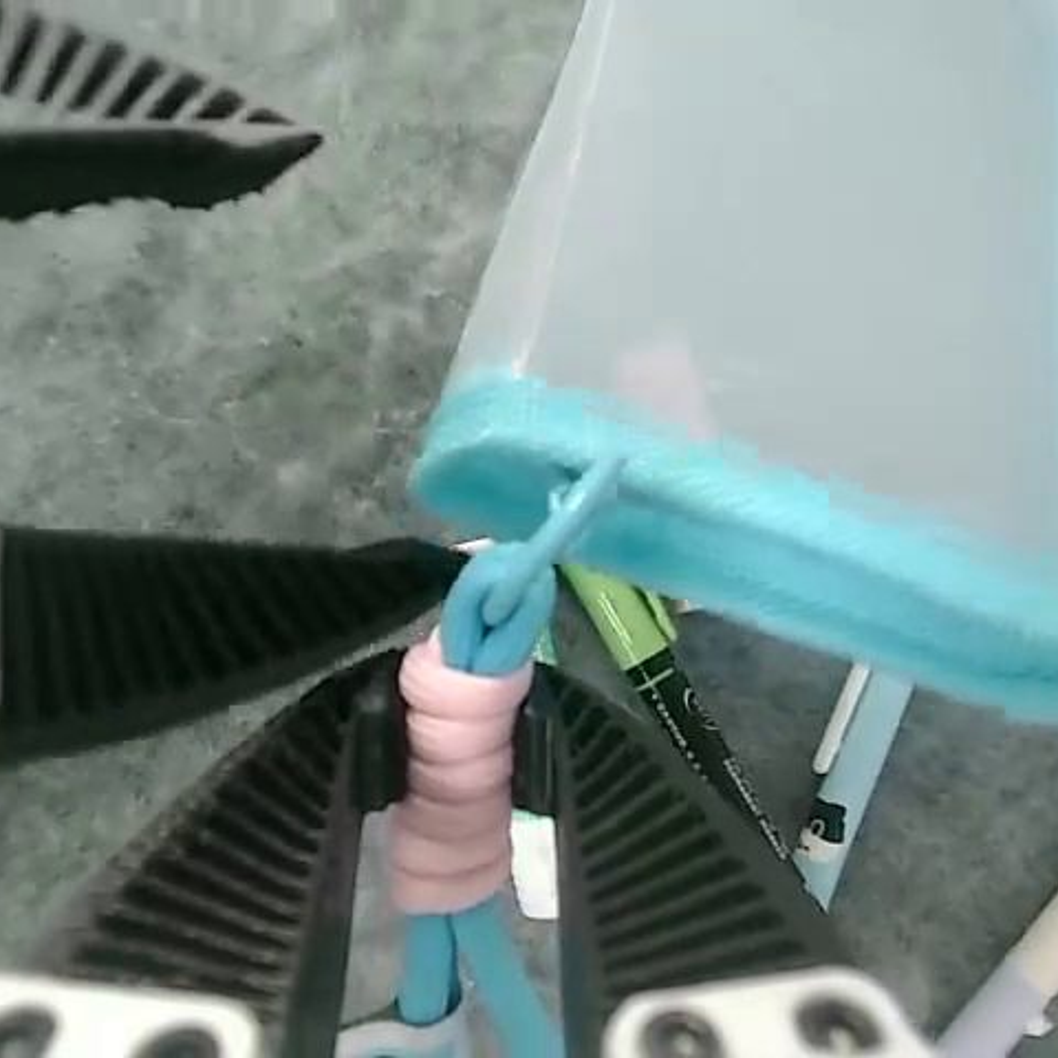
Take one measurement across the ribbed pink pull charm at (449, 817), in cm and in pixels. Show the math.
Real size ≈ 3.1 cm
Opposite edges: (438, 914), (466, 675)
Size in the image = √((466 - 438)² + (914 - 675)²) = 241 px
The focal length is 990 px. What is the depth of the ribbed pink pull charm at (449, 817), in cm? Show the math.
Distance = focal length × real size / size in the image = 990 × 3.1 / 241 = 12.7 cm
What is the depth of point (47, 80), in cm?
11.6
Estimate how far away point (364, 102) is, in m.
0.234
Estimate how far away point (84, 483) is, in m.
0.222
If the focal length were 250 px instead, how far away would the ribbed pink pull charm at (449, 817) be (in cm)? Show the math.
Distance = focal length × real size / size in the image = 250 × 3.1 / 241 = 3.2 cm
